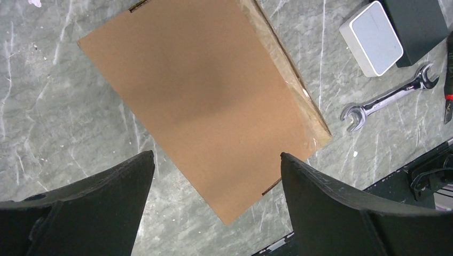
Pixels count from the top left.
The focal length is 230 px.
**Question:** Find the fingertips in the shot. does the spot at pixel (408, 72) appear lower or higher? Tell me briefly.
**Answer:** The spot at pixel (408, 72) is higher in the shot.

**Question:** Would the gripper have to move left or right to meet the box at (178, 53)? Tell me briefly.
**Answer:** That's left.

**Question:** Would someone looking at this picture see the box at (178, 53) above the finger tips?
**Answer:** Yes.

